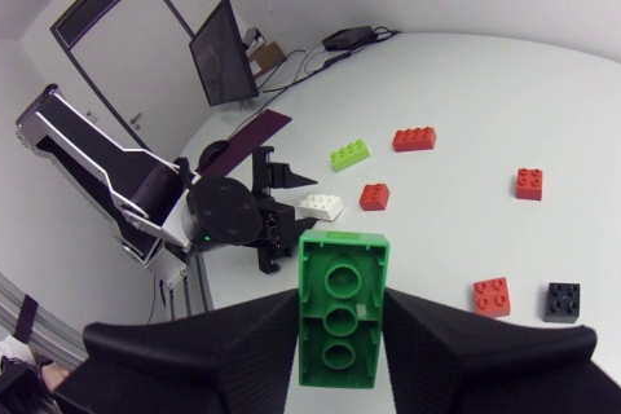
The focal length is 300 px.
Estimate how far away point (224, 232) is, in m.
0.230
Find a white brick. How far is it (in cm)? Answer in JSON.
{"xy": [321, 205], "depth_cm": 40.8}
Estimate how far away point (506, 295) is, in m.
0.224
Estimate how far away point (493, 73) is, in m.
0.484
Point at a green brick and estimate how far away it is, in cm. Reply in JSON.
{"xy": [344, 311], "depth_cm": 11.1}
